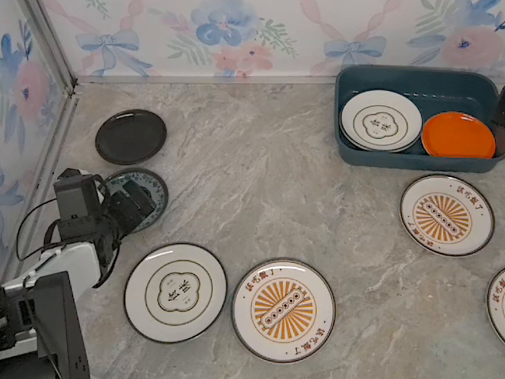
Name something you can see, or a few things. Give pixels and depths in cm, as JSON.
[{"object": "black round plate", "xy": [133, 135], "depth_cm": 111.4}, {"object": "teal plastic bin", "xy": [432, 88], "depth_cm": 116.1}]
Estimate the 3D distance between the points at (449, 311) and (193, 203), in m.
0.512
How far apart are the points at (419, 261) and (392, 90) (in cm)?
40.5
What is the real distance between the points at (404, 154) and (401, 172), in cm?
4.1
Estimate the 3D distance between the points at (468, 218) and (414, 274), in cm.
16.4
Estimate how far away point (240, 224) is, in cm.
99.4
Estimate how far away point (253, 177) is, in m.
1.064
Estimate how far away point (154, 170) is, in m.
1.067
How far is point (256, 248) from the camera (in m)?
0.961
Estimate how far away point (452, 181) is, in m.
1.035
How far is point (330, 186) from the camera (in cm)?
104.1
